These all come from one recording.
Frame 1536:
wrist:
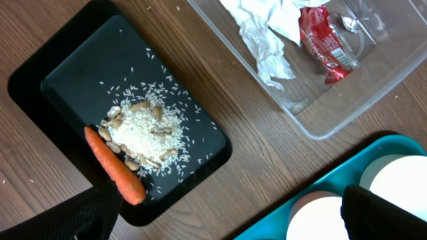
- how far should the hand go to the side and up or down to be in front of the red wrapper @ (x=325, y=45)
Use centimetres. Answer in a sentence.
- Before approaching the red wrapper @ (x=325, y=45), the arm must first move 12.5 centimeters right and 1.3 centimeters up.
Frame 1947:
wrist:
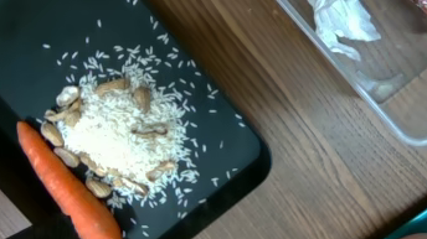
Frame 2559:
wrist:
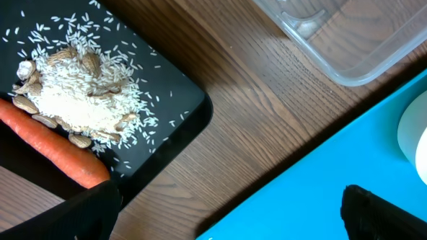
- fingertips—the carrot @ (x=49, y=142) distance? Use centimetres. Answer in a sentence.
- The carrot @ (x=49, y=142) is located 23.0 centimeters from the end effector's fingertips.
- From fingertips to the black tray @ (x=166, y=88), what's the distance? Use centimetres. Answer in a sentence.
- The distance from the fingertips to the black tray @ (x=166, y=88) is 16.4 centimeters.
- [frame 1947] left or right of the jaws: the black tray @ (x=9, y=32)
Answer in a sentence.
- Compared with the jaws, the black tray @ (x=9, y=32) is off to the left.
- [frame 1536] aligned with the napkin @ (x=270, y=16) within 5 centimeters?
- No
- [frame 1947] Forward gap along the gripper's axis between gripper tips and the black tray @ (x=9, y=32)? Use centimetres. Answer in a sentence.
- The fingertips would draw even with the black tray @ (x=9, y=32) after a forward move of 25.1 centimeters.
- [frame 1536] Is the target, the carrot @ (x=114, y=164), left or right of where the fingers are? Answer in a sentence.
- To reach the carrot @ (x=114, y=164), the hand has to go left.
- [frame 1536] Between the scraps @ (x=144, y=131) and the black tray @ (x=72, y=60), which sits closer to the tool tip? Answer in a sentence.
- Between the black tray @ (x=72, y=60) and the scraps @ (x=144, y=131), the end-of-arm tool is nearest to the scraps.
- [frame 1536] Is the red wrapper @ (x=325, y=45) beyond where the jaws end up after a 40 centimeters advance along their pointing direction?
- No
